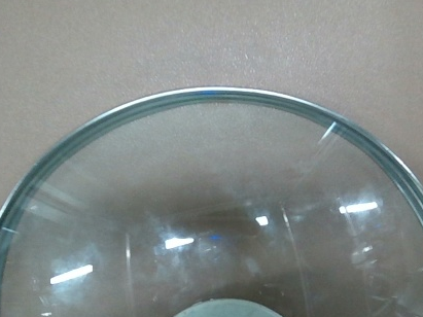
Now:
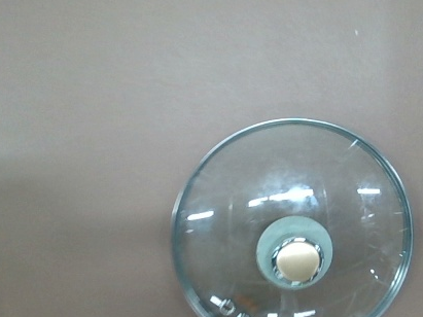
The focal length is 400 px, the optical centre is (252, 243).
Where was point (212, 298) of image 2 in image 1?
out of view
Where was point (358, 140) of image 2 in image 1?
[336, 123]
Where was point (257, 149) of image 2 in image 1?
[130, 161]
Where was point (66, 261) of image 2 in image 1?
out of view
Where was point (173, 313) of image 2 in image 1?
out of view
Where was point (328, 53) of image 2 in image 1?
out of view
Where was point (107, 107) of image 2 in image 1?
out of view
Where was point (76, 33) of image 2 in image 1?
out of view
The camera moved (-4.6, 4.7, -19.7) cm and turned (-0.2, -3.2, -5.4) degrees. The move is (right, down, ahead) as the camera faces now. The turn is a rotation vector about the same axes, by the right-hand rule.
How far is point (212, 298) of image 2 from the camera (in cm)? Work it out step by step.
Match in image 1: out of view, so can't triangulate
Estimated depth ≈ 41.2 cm
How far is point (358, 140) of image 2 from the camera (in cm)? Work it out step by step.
Match in image 1: (336, 123)
Lens distortion: small
Without the rotation = (336, 123) rotated by (0.2, 3.2, 5.4) degrees = (371, 129)
Disparity in x = 371 - 358 = 13 px
Pixels from centre = 371 - 252 = 119 px
Depth = (focal length × move right - pixels from centre × move ahead) / disparity = (400 × (-4.6) - 119 × (-19.7)) / 13 = (-1840 - (-2344.3)) / 13 = 504.3 / 13 = 38.8 cm
